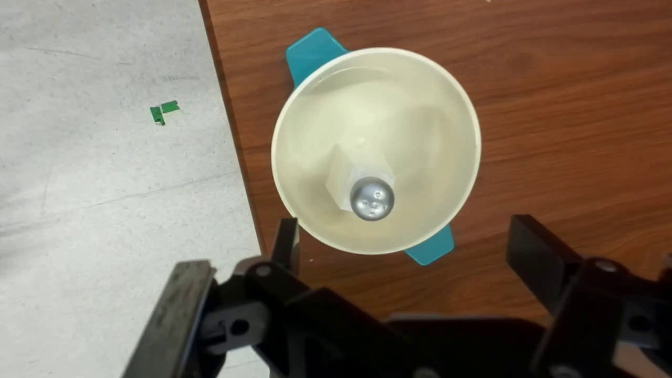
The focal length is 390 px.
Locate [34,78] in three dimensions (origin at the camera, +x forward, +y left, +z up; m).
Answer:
(0.909, 0.713, 0.264)

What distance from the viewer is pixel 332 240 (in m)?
0.245

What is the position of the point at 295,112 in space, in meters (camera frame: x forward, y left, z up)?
(0.248, 0.027, 0.050)

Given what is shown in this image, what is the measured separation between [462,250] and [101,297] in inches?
44.21

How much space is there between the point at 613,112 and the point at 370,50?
22.4 cm

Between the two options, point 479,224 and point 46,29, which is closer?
point 479,224

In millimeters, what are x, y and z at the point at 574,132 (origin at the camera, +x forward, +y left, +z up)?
(309, -191, 47)

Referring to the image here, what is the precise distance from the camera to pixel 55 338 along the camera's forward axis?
1.121 meters

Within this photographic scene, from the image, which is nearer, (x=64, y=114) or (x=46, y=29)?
(x=46, y=29)

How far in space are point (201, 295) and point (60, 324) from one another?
131.2cm

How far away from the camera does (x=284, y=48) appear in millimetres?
266

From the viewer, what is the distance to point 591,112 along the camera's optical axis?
0.305 m

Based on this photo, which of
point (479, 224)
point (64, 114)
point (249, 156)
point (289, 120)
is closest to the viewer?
point (289, 120)

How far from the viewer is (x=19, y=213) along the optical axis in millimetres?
1002

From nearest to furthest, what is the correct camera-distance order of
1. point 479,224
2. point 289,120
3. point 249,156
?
point 289,120, point 249,156, point 479,224

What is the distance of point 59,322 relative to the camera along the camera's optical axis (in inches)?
43.56

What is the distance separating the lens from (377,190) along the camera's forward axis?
0.217 m

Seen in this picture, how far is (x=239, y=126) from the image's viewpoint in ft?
0.913

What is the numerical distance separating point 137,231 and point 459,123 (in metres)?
1.032

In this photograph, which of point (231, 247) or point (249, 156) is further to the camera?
point (231, 247)

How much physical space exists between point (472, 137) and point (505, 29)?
0.356 feet

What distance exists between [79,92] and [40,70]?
0.300ft

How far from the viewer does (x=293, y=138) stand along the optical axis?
0.265m
